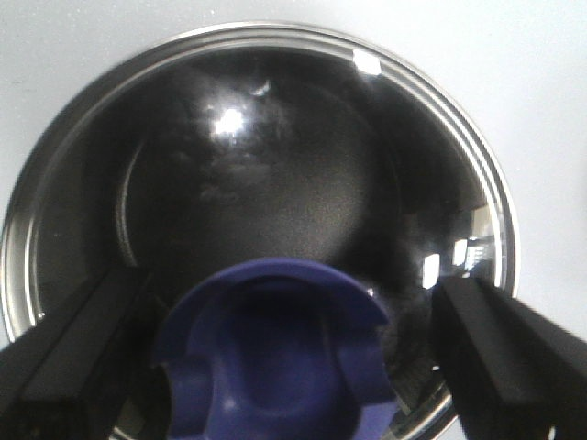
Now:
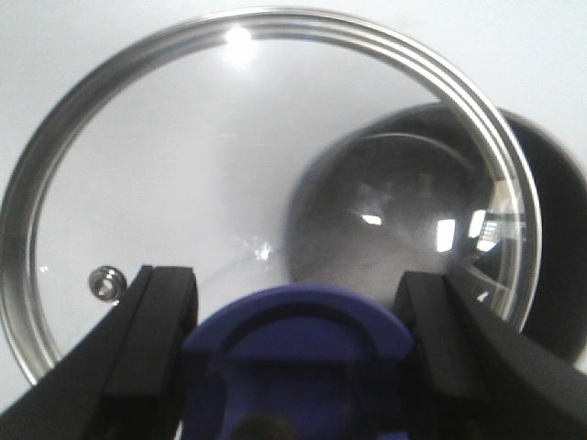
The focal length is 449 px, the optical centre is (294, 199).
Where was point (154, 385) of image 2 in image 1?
on the gripper
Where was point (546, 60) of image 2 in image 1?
out of view
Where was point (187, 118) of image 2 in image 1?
out of view
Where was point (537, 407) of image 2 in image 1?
on the gripper
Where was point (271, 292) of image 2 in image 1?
on the gripper
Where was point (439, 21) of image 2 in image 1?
out of view
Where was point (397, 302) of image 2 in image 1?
on the gripper
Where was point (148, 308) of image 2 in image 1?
on the gripper
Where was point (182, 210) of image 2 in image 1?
out of view
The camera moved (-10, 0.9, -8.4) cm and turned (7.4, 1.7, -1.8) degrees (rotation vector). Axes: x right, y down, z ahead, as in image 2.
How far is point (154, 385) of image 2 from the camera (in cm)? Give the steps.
Match in image 1: it moves with the camera, so can't triangulate
Estimated depth: about 7.5 cm
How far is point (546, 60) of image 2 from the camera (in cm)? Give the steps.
Match in image 1: out of view, so can't triangulate
Estimated depth: about 31.2 cm
